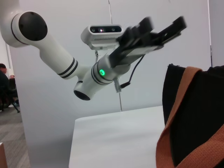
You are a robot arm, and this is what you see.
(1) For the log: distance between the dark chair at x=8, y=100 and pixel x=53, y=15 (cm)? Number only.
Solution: 344.6
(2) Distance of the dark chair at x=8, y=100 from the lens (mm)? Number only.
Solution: 3784
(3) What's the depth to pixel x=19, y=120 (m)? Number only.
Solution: 3.296
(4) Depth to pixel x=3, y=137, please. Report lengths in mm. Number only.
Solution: 2652
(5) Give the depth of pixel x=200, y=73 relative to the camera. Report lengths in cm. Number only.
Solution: 28.4
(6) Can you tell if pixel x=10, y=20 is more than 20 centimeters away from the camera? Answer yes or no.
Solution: Yes
